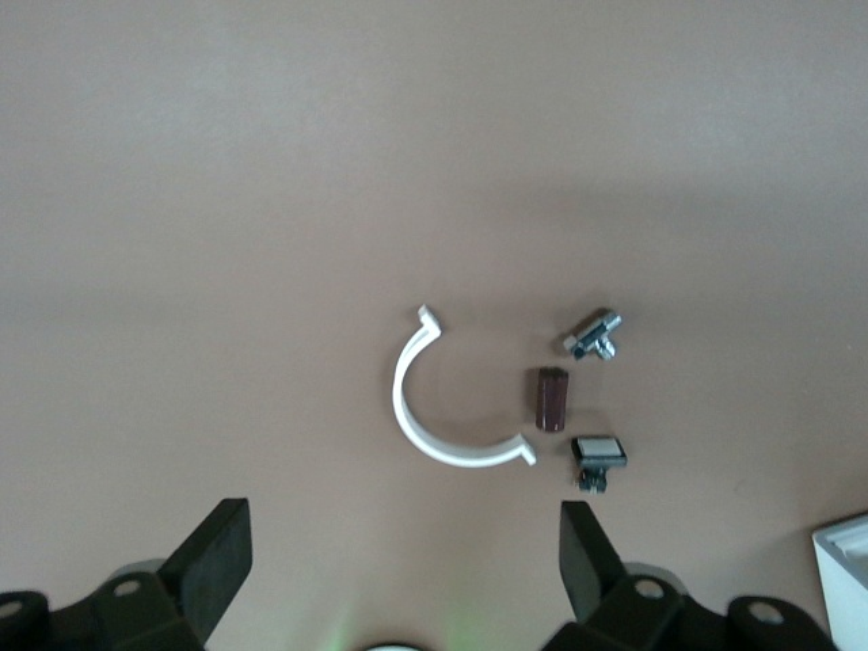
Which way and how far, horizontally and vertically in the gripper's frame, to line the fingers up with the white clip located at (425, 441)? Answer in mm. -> left by 4 and down by 83
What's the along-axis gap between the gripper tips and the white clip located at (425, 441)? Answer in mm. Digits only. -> 369
